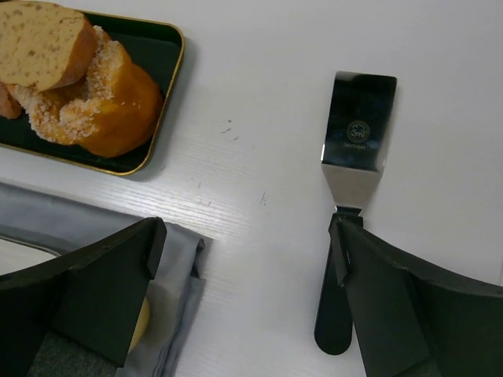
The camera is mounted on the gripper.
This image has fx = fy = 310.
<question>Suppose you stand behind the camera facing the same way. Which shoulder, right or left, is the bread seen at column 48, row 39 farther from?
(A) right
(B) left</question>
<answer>(A) right</answer>
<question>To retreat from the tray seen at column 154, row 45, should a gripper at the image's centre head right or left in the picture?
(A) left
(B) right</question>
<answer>(B) right</answer>
